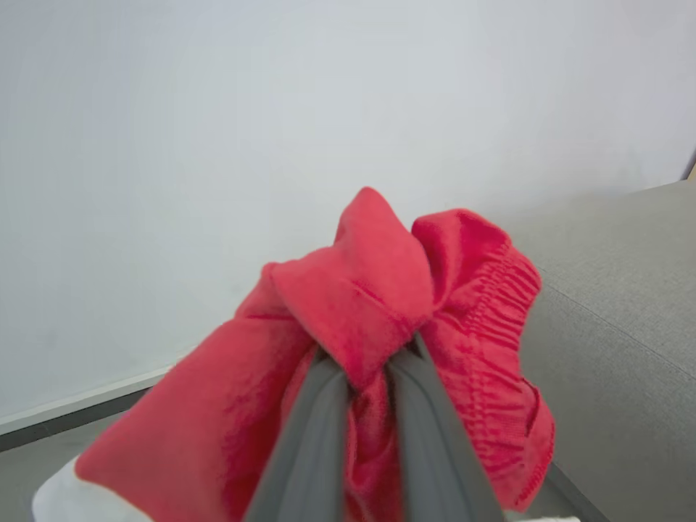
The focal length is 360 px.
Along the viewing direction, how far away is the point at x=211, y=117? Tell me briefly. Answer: Depth: 498 millimeters.
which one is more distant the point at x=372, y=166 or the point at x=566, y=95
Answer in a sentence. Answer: The farther one is the point at x=566, y=95.
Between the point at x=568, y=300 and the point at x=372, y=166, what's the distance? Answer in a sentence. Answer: My estimate is 391 millimeters.
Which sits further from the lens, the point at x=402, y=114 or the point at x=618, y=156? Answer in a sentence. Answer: My answer is the point at x=618, y=156.
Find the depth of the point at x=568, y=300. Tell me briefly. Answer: 445 millimeters from the camera.
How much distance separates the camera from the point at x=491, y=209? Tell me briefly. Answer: 872 millimeters from the camera.
